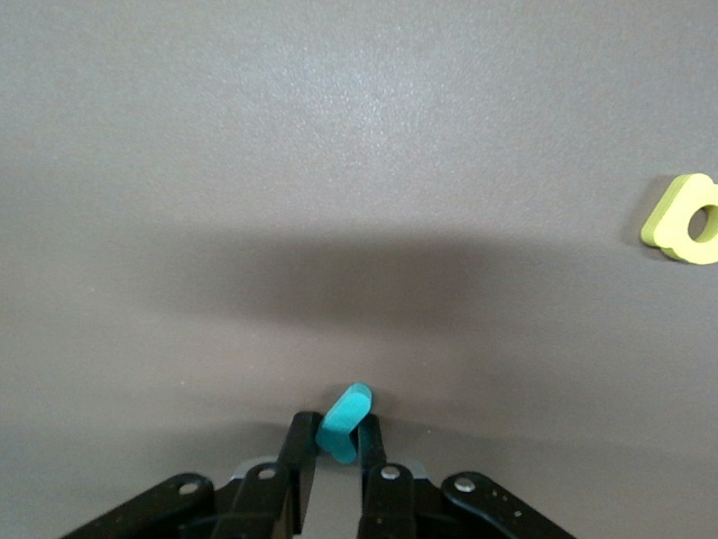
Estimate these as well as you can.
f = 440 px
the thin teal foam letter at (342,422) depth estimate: 14.8cm
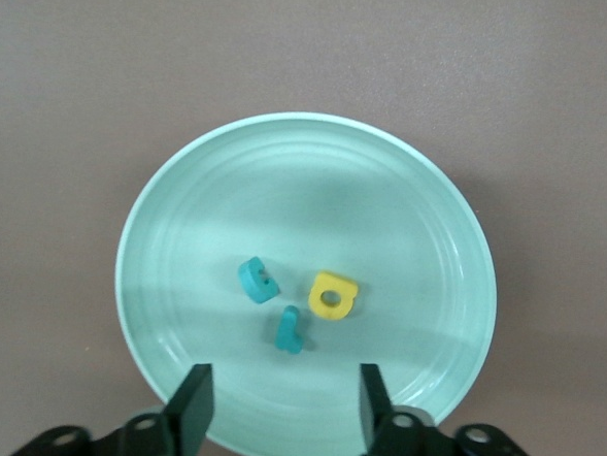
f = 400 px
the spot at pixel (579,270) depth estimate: 21.1cm
